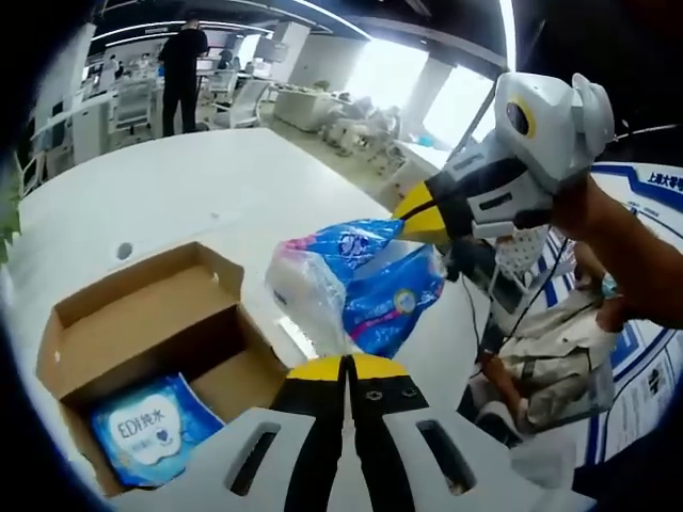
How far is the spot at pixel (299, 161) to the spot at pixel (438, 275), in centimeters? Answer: 72.8 cm
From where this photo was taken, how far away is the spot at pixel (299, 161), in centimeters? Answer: 74.7 cm
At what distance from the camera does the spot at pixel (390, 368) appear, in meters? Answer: 0.086 m
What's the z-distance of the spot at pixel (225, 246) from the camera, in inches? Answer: 14.7 in
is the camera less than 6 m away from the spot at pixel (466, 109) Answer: yes
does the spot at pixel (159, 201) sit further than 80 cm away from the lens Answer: no
